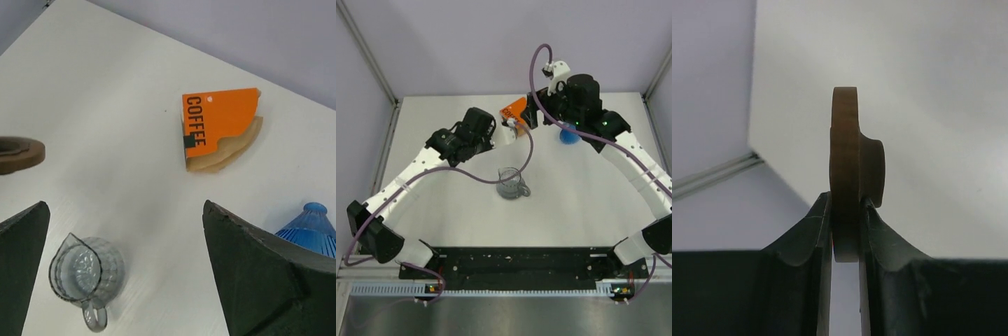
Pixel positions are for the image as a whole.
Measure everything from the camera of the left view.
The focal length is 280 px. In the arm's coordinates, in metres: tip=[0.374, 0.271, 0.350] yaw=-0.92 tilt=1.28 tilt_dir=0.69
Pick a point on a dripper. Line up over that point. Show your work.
Dripper: at (313, 229)
Where the gripper would land: (155, 261)
Error right in the image ≈ 0.231 m
Error up in the image ≈ 0.035 m
Image right, in the arm's axes = (cos(yaw), sin(yaw)) = (cos(-0.92), sin(-0.92)) = (0.606, -0.796)
Image up, in the arm's axes = (-sin(yaw), cos(yaw)) = (0.796, 0.606)
Move = error right × image right + error up × image up = 0.231 × (0.606, -0.796) + 0.035 × (0.796, 0.606) = (0.168, -0.163) m
New position = tip + move = (0.374, 0.271) + (0.168, -0.163) = (0.542, 0.108) m
Distance to move = √(0.168² + (-0.163)²) = 0.234 m
Lined up to begin with (within 0.02 m)? 0.234 ≥ 0.02, so no
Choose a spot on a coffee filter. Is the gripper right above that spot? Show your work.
Coffee filter: at (232, 153)
Where the gripper would land: (155, 261)
Error right in the image ≈ 0.135 m
Error up in the image ≈ 0.166 m
Image right, in the arm's axes = (cos(yaw), sin(yaw)) = (cos(-0.92), sin(-0.92)) = (0.606, -0.796)
Image up, in the arm's axes = (-sin(yaw), cos(yaw)) = (0.796, 0.606)
Move = error right × image right + error up × image up = 0.135 × (0.606, -0.796) + 0.166 × (0.796, 0.606) = (0.214, -0.007) m
New position = tip + move = (0.374, 0.271) + (0.214, -0.007) = (0.588, 0.264) m
Distance to move = √(0.214² + (-0.007)²) = 0.214 m
Lined up (within 0.02 m)? 0.214 ≥ 0.02, so no
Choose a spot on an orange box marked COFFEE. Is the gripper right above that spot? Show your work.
Orange box marked COFFEE: at (220, 119)
Where the gripper would land: (155, 261)
Error right in the image ≈ 0.119 m
Error up in the image ≈ 0.220 m
Image right, in the arm's axes = (cos(yaw), sin(yaw)) = (cos(-0.92), sin(-0.92)) = (0.606, -0.796)
Image up, in the arm's axes = (-sin(yaw), cos(yaw)) = (0.796, 0.606)
Move = error right × image right + error up × image up = 0.119 × (0.606, -0.796) + 0.220 × (0.796, 0.606) = (0.247, 0.039) m
New position = tip + move = (0.374, 0.271) + (0.247, 0.039) = (0.621, 0.310) m
Distance to move = √(0.247² + 0.039²) = 0.250 m
Lined up (within 0.02 m)? 0.250 ≥ 0.02, so no
